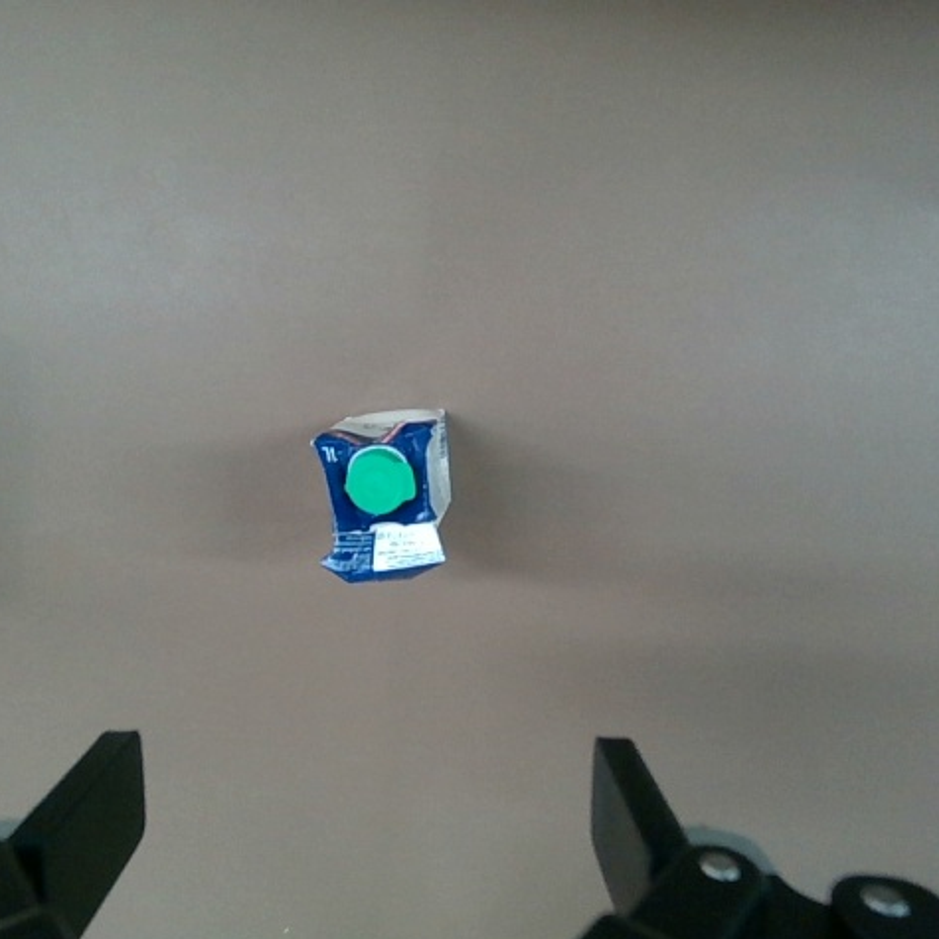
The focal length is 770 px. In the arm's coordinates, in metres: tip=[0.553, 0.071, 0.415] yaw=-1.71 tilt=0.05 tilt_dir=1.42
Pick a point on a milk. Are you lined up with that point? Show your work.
Milk: pixel (382, 497)
Where the gripper would land: (422, 545)
Offset right in the picture ≈ -0.019 m
Offset up in the picture ≈ 0.025 m
Picture right, in the arm's axes = (cos(yaw), sin(yaw)) = (cos(-1.71), sin(-1.71)) = (-0.139, -0.990)
Picture up, in the arm's axes = (-sin(yaw), cos(yaw)) = (0.990, -0.139)
Move = offset right * picture right + offset up * picture up = -0.019 * (-0.139, -0.990) + 0.025 * (0.990, -0.139) = (0.027, 0.015) m
New position = tip + move = (0.553, 0.071) + (0.027, 0.015) = (0.580, 0.086) m
Length of the move = sqrt(0.027^2 + 0.015^2) = 0.031 m
Lined up (within 0.02 m)? 0.031 >= 0.02, so no
